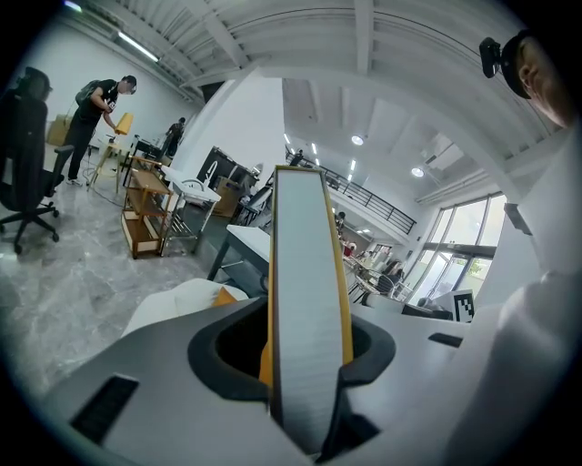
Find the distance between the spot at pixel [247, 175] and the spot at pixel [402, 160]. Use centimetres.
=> 632.0 cm
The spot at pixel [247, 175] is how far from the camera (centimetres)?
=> 276.8 cm
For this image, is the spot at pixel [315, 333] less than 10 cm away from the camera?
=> Yes
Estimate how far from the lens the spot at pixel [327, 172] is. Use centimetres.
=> 672.6 cm
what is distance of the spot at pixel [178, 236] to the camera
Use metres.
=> 1.283 m
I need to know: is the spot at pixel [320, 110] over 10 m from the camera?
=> No
